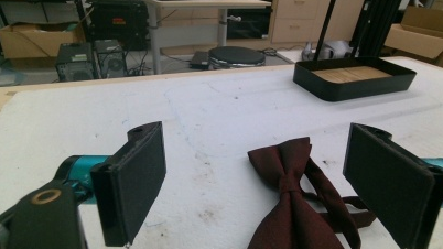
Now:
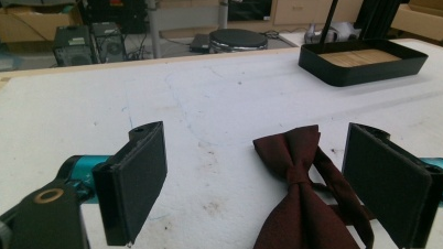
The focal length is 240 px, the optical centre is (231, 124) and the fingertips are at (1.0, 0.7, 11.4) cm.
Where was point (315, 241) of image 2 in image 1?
[304, 247]
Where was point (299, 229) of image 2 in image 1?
[289, 235]
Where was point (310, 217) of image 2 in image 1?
[300, 223]
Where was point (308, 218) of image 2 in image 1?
[298, 224]
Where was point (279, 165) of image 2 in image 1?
[272, 175]
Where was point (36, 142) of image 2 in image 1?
[39, 153]
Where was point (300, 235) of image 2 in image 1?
[290, 241]
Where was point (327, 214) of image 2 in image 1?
[317, 220]
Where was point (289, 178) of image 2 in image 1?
[280, 186]
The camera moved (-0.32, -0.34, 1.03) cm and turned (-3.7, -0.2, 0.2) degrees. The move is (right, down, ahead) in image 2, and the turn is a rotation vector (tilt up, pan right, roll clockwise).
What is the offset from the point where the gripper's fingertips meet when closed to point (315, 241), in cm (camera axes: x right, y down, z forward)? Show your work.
Same point in image 1: (304, 247)
Lens distortion: small
Corrected for the turn = (304, 247) rotated by (3.7, 0.2, -0.2) degrees = (303, 228)
Shift in y = 228 - 241 = -13 px
Pixels from centre = 228 - 124 = 104 px
Depth = (focal length * move down - pixels from centre * move ahead) / shift = (240 * (-0.34) - 104 * 1.03) / (-13) = (-81.6 - 107.12) / (-13) = -188.72 / (-13) = 14.5 cm
Right of the camera = (x - centre x) * depth / focal length = (315 - 231) * 14.5 / 240 = 5.1 cm
Down from the camera = (y - centre y) * depth / focal length = (241 - 124) * 14.5 / 240 = 7.1 cm
From the fingertips = (right, down, depth) - fingertips = (5.1, 7.1, 14.5) - (1.0, 0.7, 11.4) = (4.1, 6.4, 3.1) cm
Between the fingers? no
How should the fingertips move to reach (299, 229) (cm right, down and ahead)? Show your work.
Same point in image 1: (289, 235)
Lens distortion: small
Corrected for the turn = (289, 235) rotated by (3.7, 0.2, -0.2) degrees = (289, 217)
Shift in y = 217 - 229 = -12 px
Pixels from centre = 217 - 124 = 93 px
Depth = (focal length * move down - pixels from centre * move ahead) / shift = (240 * (-0.34) - 93 * 1.03) / (-12) = (-81.6 - 95.79) / (-12) = -177.39 / (-12) = 14.8 cm
Right of the camera = (x - centre x) * depth / focal length = (299 - 231) * 14.8 / 240 = 4.2 cm
Down from the camera = (y - centre y) * depth / focal length = (229 - 124) * 14.8 / 240 = 6.5 cm
From the fingertips = (right, down, depth) - fingertips = (4.2, 6.5, 14.8) - (1.0, 0.7, 11.4) = (3.2, 5.8, 3.4) cm
Between the fingers? no
